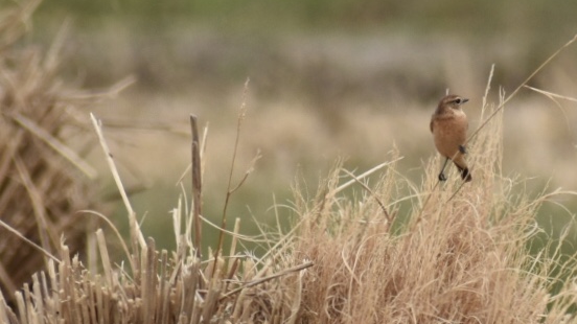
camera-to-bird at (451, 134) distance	2.6 meters
